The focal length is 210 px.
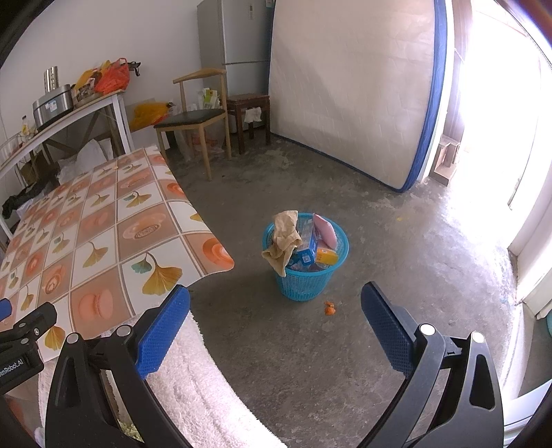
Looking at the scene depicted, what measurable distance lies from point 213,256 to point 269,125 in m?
1.555

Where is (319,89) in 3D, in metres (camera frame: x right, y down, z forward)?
(0.321, -0.950, 1.228)

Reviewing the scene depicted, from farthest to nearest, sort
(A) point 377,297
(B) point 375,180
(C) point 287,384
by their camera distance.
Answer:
1. (B) point 375,180
2. (C) point 287,384
3. (A) point 377,297

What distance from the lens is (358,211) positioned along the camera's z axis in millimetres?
1057

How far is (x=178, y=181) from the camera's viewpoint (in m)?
1.339

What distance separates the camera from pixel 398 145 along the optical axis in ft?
3.415

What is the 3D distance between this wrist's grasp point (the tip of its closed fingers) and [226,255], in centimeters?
13.2

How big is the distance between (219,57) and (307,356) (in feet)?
6.317

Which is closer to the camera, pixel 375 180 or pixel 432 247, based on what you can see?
pixel 432 247

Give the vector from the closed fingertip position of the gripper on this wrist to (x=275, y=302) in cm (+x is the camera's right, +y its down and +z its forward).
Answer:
(0.6, 22.7, 58.3)

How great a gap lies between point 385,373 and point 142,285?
0.705 m

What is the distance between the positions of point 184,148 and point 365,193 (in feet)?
4.578

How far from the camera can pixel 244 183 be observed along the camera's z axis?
1.271 m

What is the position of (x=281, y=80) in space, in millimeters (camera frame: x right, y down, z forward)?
(62, -1166, 1413)

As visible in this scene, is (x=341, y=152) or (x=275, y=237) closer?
(x=275, y=237)

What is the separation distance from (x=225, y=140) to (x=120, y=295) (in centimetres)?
155.5

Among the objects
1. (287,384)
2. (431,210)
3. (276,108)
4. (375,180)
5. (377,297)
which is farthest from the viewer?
(276,108)

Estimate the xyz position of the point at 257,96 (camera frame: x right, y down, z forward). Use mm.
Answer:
(-118, -954, 1353)

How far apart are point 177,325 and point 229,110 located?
155.7 cm

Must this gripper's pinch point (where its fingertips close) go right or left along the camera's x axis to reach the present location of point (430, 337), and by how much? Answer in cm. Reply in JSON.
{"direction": "right", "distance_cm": 5.8}

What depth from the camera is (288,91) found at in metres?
1.426

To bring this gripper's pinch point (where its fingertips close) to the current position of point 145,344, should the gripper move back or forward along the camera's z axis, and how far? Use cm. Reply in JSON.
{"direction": "back", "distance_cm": 6.9}

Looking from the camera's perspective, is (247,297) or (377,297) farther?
(247,297)

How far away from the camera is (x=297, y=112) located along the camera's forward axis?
1483 millimetres

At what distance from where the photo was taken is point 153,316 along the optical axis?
76 mm

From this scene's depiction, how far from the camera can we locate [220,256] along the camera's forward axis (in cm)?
24.1

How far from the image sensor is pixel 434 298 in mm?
653
